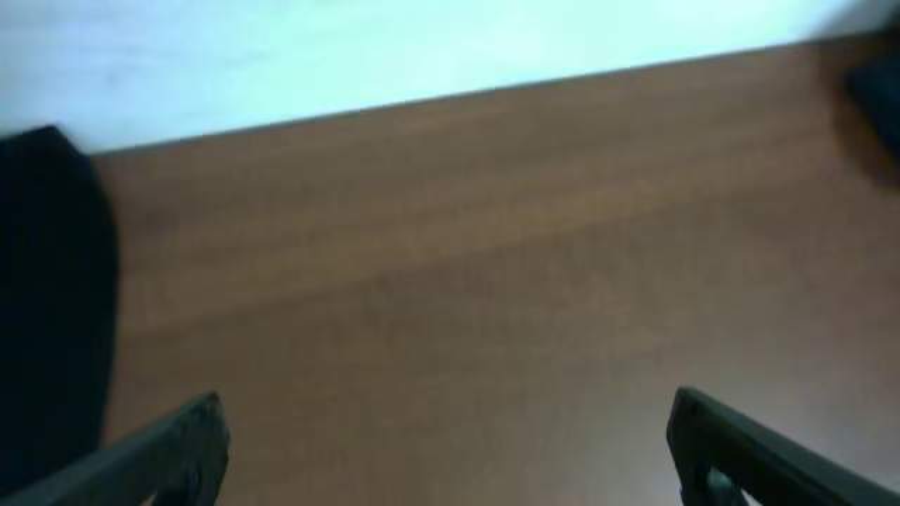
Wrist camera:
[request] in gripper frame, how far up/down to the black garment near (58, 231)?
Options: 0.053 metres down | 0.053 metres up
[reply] 0.053 metres down
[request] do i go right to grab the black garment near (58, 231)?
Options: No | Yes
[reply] No
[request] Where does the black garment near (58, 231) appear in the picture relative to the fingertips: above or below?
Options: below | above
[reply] above
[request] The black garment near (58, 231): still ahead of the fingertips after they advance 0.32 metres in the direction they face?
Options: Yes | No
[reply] No
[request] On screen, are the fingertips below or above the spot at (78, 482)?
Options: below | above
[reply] above
